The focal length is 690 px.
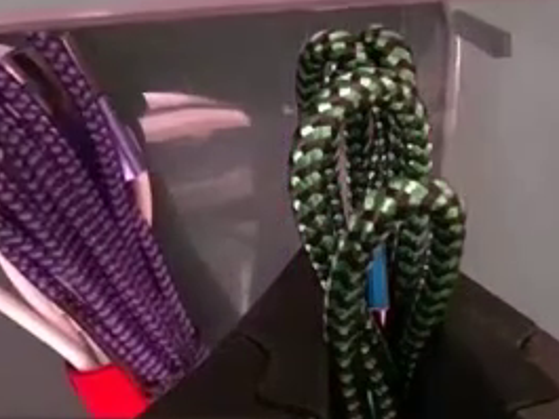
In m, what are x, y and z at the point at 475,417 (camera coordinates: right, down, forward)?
(0.019, 0.020, 0.067)

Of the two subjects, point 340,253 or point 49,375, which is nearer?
point 340,253

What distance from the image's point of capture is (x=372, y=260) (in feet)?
0.264

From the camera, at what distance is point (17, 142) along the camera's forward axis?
0.372 feet

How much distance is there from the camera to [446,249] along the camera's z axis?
0.079m

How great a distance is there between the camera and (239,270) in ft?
0.521

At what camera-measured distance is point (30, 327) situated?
0.455 feet

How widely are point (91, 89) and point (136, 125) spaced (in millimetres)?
19

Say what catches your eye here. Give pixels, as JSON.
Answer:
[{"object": "green cable", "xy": [372, 213]}, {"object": "white cable", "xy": [36, 321]}, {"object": "purple cable", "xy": [43, 201]}]

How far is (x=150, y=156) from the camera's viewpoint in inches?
5.61

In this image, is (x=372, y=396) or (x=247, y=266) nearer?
(x=372, y=396)

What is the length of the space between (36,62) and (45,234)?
0.098 feet

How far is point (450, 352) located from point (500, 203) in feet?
0.310

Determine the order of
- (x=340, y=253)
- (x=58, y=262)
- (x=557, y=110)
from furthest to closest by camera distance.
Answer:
1. (x=557, y=110)
2. (x=58, y=262)
3. (x=340, y=253)

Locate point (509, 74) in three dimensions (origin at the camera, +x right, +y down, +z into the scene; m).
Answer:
(0.049, -0.029, 0.142)

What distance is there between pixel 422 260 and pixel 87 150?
0.071m

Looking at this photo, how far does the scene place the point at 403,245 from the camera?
8.1 centimetres

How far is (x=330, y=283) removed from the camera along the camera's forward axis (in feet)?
0.260
